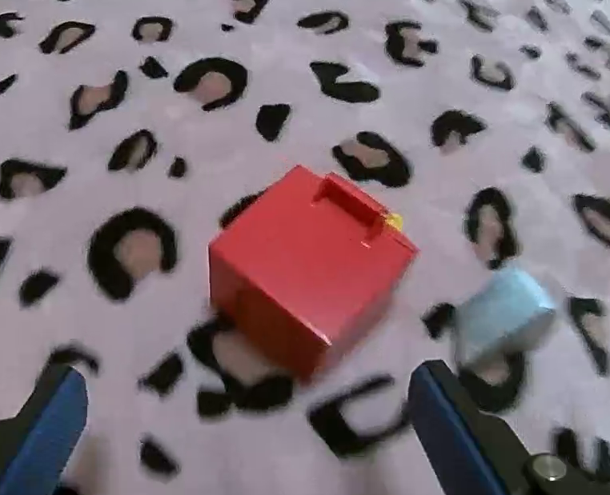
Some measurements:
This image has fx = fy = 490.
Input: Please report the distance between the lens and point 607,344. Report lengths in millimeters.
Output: 185 mm
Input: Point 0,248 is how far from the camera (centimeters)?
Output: 17.0 cm
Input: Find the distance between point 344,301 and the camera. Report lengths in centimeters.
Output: 14.3 cm
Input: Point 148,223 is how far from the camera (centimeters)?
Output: 18.6 cm
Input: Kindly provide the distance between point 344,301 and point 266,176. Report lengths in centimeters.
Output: 8.1 cm
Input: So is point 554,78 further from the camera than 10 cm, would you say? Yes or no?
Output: yes
